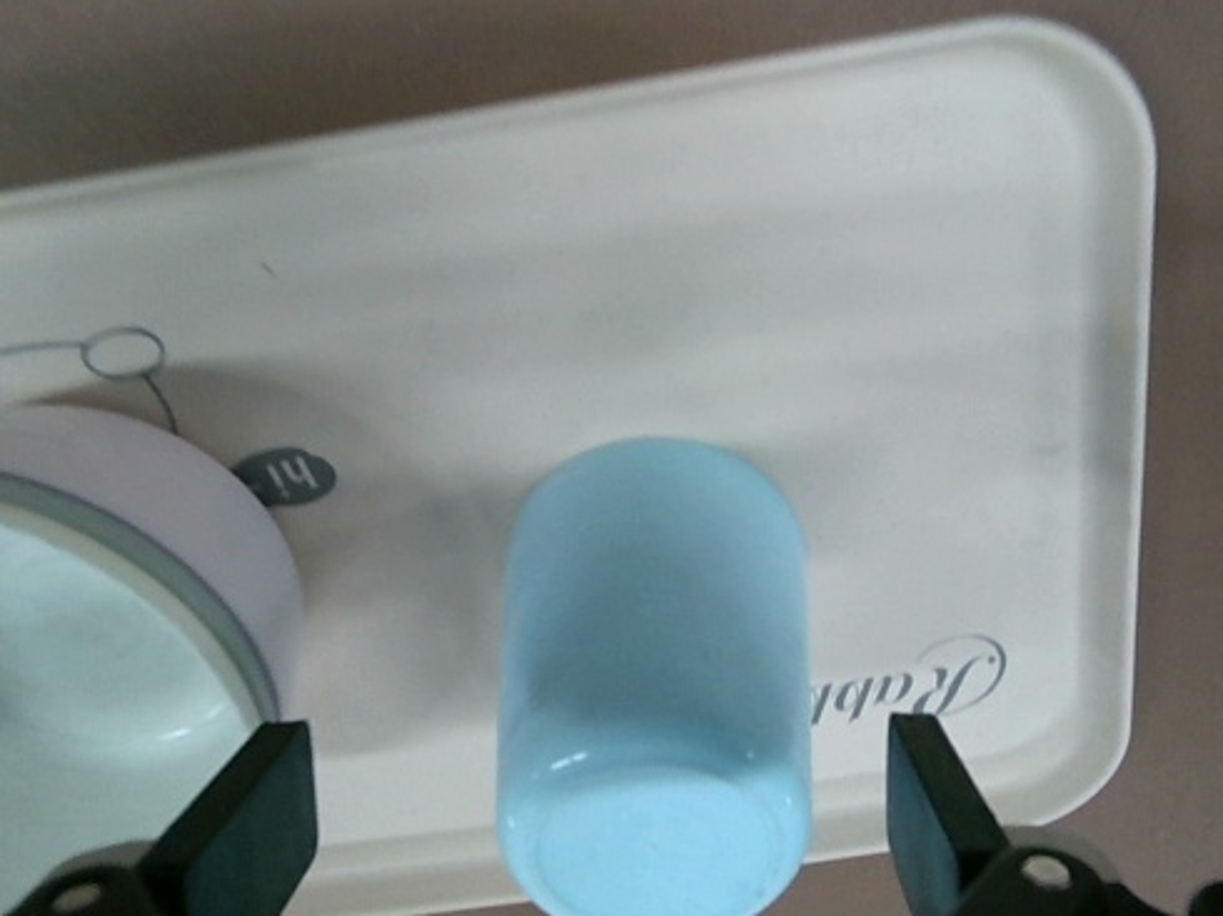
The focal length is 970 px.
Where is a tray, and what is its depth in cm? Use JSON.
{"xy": [909, 310], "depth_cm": 21.5}
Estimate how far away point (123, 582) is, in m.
0.171
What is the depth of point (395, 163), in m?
0.200
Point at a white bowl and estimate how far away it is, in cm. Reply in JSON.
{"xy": [73, 595], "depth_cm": 22.4}
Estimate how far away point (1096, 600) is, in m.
0.249
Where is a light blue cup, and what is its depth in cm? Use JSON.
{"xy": [655, 695], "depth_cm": 16.3}
